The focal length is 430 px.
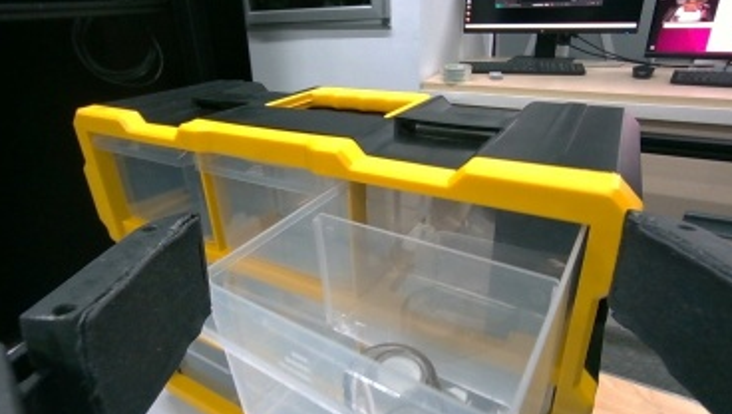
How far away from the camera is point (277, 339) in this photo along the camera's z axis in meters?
0.141

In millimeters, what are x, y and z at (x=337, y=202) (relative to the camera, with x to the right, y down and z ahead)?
(-15, -3, 226)

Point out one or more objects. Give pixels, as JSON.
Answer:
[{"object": "small metal rings", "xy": [402, 369]}]

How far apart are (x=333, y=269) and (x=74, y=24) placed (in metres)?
1.430

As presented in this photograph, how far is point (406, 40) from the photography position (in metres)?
1.332

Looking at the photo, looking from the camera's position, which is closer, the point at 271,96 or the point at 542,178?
the point at 542,178

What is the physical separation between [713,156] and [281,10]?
1314 millimetres

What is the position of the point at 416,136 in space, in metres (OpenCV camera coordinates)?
(0.031, -0.043, 0.263)

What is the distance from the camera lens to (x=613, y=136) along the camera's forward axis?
0.724 ft

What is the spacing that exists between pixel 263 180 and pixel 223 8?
140.1 cm

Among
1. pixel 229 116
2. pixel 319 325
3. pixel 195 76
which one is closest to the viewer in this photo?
pixel 319 325

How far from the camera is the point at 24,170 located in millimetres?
1246

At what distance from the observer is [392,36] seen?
1.348m

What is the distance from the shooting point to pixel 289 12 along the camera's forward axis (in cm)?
147.8

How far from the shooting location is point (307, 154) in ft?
0.774

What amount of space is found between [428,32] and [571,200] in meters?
1.316

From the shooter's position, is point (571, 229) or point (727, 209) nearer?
point (571, 229)

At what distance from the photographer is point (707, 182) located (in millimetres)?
1191
